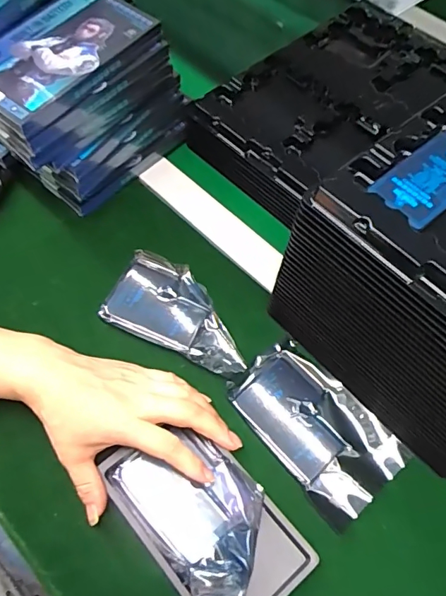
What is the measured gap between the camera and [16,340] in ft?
1.199

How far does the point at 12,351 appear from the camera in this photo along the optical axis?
35.4cm

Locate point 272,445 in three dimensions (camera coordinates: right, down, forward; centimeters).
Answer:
(4.1, 12.1, 37.3)

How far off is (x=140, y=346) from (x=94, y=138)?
20.0cm

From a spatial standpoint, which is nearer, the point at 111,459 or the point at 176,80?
the point at 111,459

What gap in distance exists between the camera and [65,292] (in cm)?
44.4

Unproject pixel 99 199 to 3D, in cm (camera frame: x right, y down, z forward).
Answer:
(-13.1, -10.3, 49.2)

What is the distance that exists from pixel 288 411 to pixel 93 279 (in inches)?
8.82

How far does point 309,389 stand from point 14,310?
0.281 meters

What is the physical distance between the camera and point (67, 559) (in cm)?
32.9

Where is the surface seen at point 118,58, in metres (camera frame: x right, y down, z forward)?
(-0.092, -0.207, 0.415)

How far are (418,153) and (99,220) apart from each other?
0.313 metres

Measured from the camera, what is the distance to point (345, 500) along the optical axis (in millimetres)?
351

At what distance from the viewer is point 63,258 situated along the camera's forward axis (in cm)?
46.2

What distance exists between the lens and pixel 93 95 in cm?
40.9

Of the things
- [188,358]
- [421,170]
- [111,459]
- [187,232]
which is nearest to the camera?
[421,170]

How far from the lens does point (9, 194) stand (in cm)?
49.2

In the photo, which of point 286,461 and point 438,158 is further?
point 286,461

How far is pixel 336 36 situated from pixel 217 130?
22.6 cm

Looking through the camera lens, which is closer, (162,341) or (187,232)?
(162,341)

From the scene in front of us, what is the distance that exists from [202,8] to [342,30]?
46.9 cm

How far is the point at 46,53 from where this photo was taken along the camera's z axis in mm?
404

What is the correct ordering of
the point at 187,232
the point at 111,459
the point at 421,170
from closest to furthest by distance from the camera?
the point at 421,170 → the point at 111,459 → the point at 187,232
